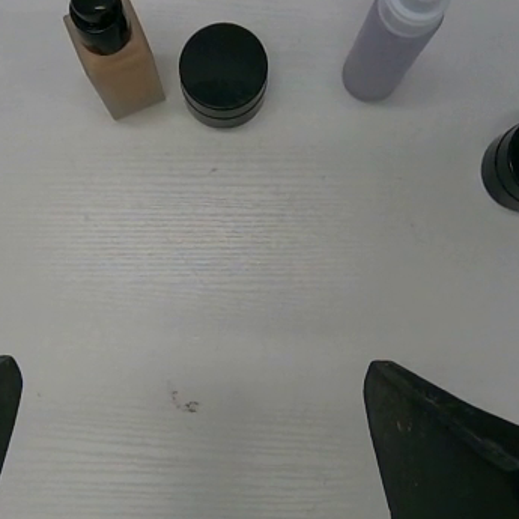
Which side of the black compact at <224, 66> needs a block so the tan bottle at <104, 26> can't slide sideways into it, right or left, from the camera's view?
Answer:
left
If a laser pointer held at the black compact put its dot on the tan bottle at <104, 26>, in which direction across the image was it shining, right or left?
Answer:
left
